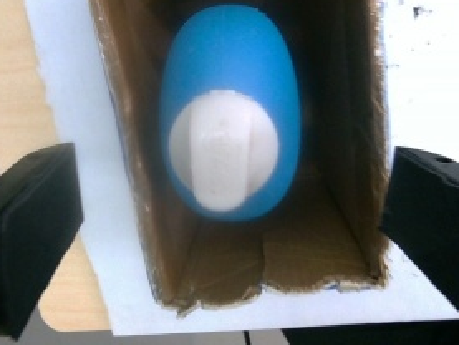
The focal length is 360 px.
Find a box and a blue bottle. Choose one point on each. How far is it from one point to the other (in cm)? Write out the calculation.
Box: at (314, 246), depth: about 16.6 cm
Blue bottle: at (227, 102), depth: about 11.7 cm
Offset across the image: about 7.5 cm
Depth offset = 16.6 - 11.7 = 4.9 cm
Distance = sqrt(offset across the image^2 + depth offset^2) = sqrt(7.5^2 + 4.9^2) = 9.0 cm
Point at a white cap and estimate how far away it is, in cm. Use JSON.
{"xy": [222, 136], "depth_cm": 11.6}
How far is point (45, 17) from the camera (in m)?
0.31
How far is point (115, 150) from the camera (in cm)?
32.4
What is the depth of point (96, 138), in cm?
32.5
